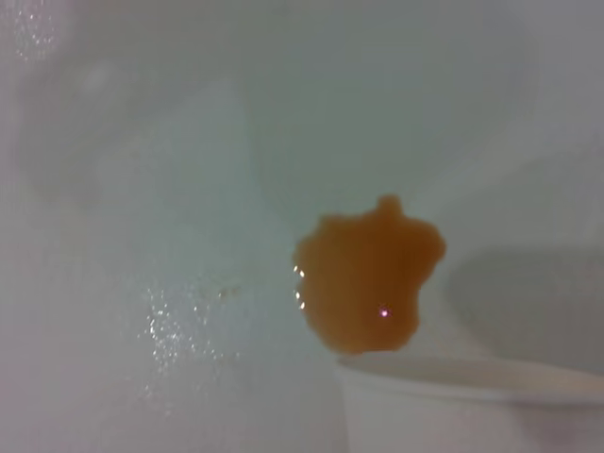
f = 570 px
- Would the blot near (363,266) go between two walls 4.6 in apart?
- yes
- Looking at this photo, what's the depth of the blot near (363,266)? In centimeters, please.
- 20.7 cm
